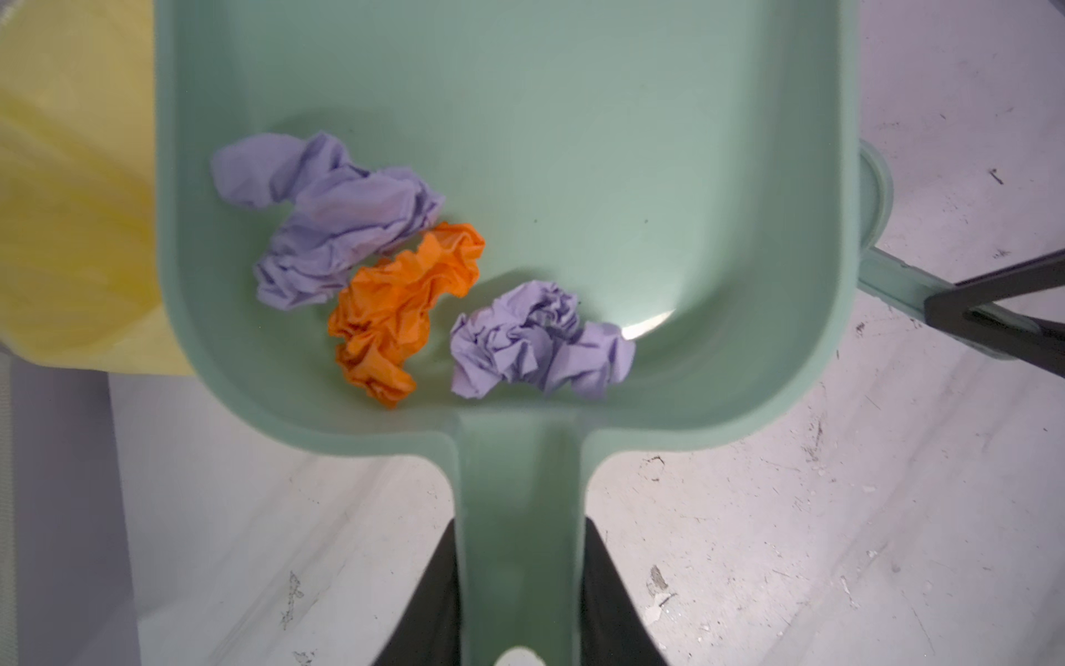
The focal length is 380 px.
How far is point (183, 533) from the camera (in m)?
0.41
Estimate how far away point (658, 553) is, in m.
0.33
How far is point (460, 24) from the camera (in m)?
0.09
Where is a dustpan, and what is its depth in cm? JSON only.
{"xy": [638, 140], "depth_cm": 9.5}
